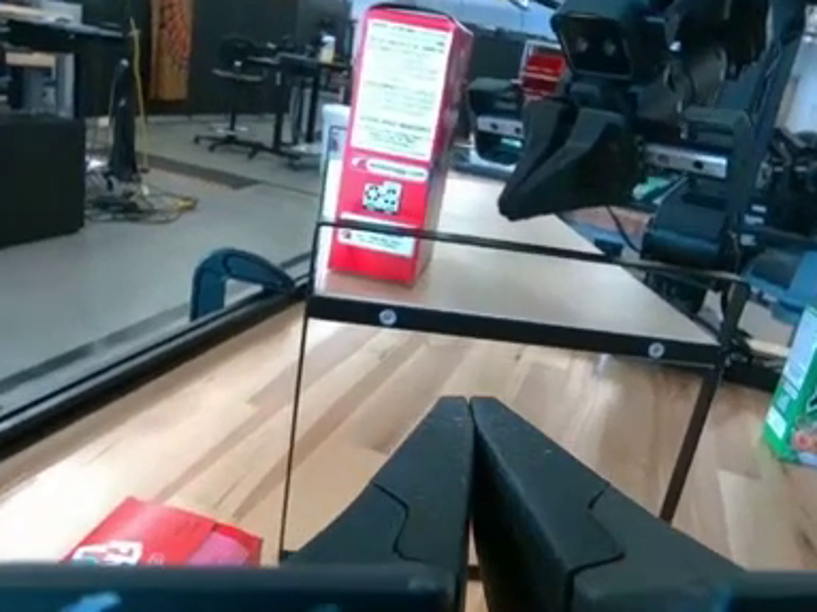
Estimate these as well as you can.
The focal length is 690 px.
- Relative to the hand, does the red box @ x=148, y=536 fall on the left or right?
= left
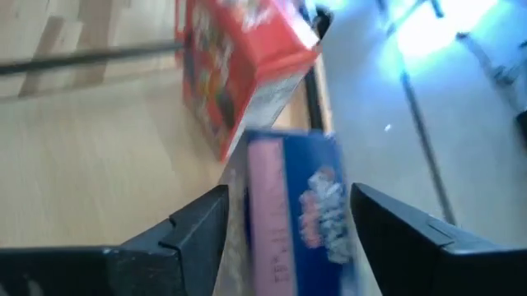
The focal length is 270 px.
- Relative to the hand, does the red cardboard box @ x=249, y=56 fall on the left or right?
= left
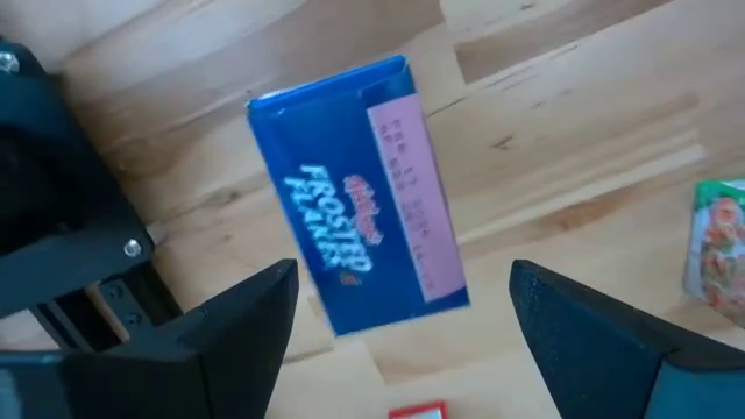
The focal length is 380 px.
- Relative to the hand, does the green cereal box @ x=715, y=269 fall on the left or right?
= right
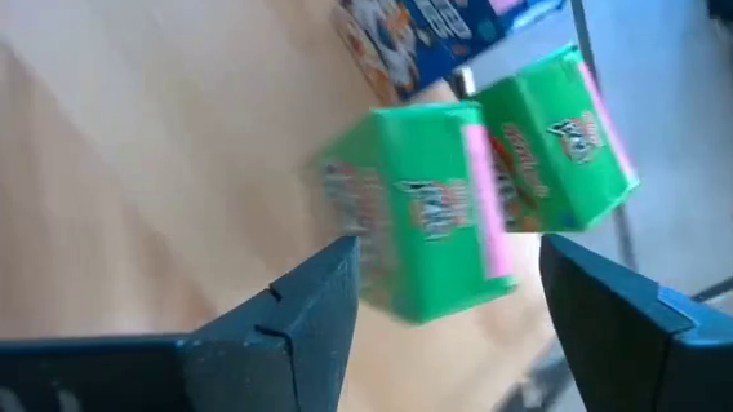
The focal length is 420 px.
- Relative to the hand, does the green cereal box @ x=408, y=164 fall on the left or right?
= left
